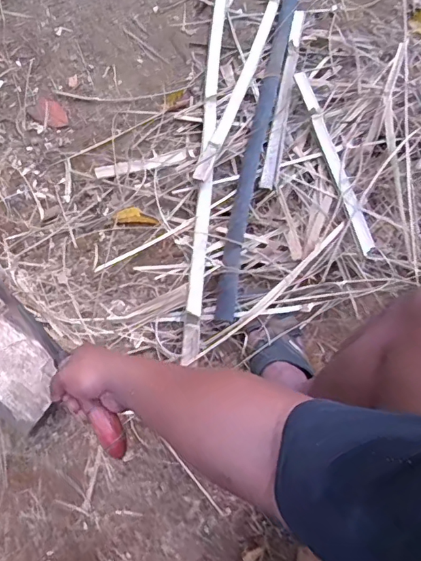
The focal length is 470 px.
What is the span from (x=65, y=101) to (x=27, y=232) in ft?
1.044

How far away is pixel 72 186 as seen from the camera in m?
0.900

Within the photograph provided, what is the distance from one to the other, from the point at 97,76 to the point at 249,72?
1.114 ft

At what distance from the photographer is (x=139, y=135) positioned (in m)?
0.943

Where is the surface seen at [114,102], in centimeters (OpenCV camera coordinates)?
(-20.8, -38.6, 95.6)

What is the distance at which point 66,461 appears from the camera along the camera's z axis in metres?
0.789

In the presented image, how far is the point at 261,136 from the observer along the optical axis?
3.087ft

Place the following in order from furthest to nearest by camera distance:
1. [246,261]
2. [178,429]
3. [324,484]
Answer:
[246,261]
[178,429]
[324,484]

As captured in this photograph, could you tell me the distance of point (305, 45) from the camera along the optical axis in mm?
1044

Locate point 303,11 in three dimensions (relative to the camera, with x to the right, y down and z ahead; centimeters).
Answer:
(21.6, -63.0, 103.8)

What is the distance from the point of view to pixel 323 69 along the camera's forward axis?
1.014 meters

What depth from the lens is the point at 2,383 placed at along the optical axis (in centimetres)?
68.9

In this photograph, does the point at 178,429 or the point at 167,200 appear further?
the point at 167,200

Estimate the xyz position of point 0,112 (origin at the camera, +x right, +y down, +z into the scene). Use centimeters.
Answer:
(-45.4, -36.5, 94.4)

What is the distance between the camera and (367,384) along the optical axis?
0.482m

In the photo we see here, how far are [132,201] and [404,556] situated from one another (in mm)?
748

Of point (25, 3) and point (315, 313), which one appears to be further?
point (25, 3)

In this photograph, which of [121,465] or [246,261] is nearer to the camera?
[121,465]

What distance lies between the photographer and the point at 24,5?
1.032 meters

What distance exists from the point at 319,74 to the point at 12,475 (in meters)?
0.980

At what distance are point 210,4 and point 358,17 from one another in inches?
15.01

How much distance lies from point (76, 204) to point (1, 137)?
0.230 m

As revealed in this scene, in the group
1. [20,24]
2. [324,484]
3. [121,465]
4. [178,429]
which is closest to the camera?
[324,484]
